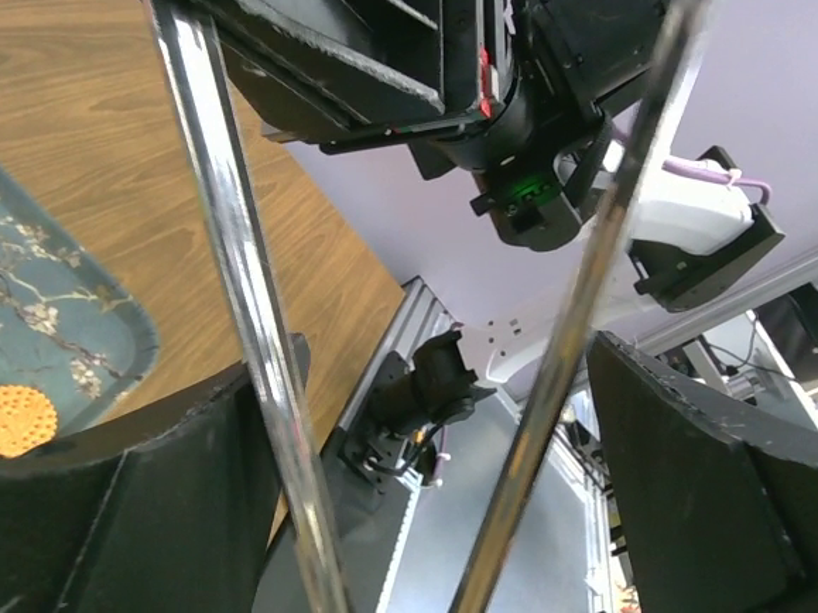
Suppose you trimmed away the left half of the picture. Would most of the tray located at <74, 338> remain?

no

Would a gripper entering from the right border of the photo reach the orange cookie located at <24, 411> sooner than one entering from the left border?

no

